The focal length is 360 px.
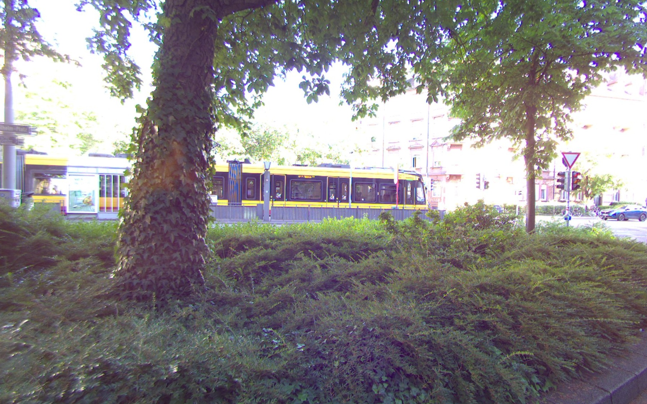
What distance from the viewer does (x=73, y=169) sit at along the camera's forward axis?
1771cm

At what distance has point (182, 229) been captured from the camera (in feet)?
11.4

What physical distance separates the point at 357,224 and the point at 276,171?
13.3 m

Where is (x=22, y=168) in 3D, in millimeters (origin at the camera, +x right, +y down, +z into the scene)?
(-15874, -1693, 19003)

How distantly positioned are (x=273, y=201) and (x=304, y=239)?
1661 cm

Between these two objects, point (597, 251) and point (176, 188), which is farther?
point (597, 251)

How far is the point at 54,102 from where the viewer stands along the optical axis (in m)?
34.5

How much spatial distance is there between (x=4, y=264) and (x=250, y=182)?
1872 centimetres

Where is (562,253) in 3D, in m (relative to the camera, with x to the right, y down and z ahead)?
(3.72, 0.77, 5.51)

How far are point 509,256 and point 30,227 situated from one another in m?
6.95

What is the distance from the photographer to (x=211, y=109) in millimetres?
4220

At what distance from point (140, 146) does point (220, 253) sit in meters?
2.77

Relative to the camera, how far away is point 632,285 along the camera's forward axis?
4.28 metres

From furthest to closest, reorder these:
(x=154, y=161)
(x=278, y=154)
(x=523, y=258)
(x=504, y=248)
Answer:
1. (x=278, y=154)
2. (x=504, y=248)
3. (x=523, y=258)
4. (x=154, y=161)

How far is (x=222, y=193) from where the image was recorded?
21.1 meters

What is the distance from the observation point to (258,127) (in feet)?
122

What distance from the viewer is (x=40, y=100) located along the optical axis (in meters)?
32.9

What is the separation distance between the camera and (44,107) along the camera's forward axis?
32.3 m

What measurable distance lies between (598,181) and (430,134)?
65.9 feet

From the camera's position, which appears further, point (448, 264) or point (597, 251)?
point (597, 251)

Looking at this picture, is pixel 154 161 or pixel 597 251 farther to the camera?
pixel 597 251

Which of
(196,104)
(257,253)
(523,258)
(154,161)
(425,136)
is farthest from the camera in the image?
(425,136)

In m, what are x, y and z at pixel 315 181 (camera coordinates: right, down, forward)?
(-0.58, -1.34, 24.79)
